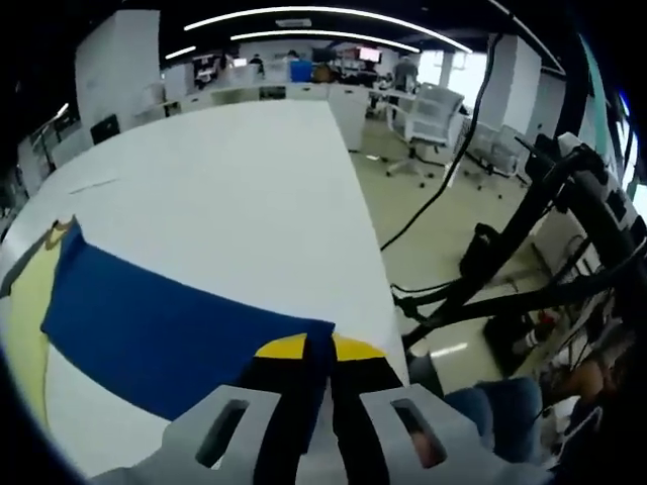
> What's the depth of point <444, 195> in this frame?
174.9 centimetres
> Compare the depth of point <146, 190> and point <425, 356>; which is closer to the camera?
Point <146, 190>
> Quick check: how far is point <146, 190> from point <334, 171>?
28.8 centimetres
